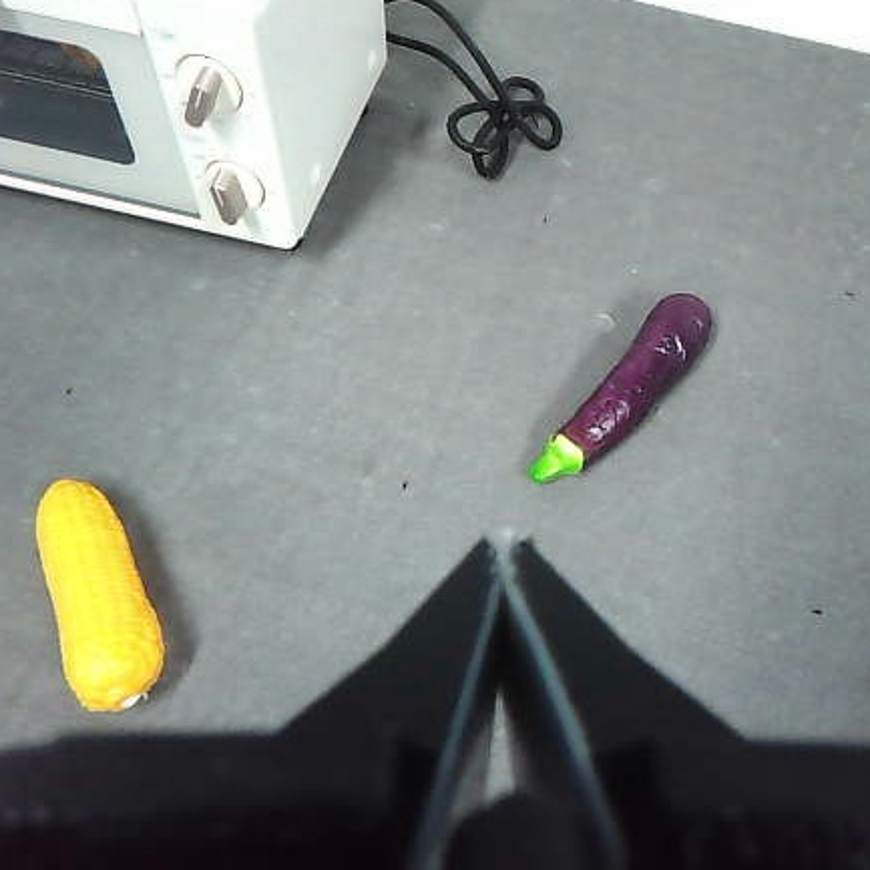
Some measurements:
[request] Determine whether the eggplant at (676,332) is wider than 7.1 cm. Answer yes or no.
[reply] no
